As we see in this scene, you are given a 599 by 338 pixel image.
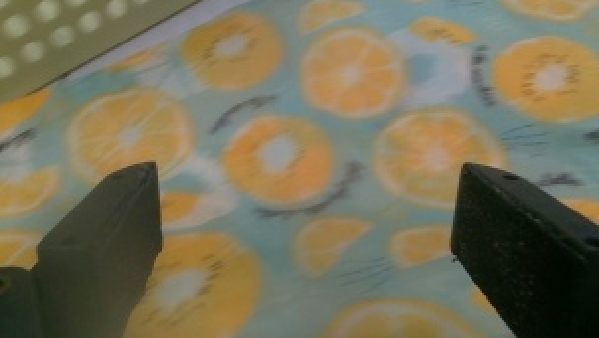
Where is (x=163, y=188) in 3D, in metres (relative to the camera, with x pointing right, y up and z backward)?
(-0.055, -0.008, -0.169)

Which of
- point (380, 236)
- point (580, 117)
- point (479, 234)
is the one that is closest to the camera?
point (479, 234)

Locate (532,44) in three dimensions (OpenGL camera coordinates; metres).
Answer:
(0.113, 0.061, -0.216)

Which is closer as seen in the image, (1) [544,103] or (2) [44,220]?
(2) [44,220]

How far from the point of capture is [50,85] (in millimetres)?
195

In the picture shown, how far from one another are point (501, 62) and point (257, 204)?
137 millimetres

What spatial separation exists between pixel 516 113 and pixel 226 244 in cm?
13.8

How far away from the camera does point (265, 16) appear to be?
0.721 ft

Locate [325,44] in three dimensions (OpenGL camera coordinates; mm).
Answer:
(12, 61, -212)

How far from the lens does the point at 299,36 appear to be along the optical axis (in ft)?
0.701

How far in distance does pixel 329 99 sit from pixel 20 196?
13.8 cm

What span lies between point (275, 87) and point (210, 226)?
7.2cm

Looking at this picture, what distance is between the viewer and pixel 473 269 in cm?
9.8

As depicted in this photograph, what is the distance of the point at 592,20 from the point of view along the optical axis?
22.4 cm

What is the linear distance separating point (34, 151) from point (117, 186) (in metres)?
0.124

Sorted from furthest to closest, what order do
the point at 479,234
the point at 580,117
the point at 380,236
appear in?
the point at 580,117 > the point at 380,236 > the point at 479,234

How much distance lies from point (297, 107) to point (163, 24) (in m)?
0.095

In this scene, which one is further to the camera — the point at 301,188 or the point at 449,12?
the point at 449,12

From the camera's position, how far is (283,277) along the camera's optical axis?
0.497 ft

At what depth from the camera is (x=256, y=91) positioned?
19.6 centimetres

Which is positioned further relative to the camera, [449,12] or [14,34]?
[449,12]

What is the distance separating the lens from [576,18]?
0.736 feet

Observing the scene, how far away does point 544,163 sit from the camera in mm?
182
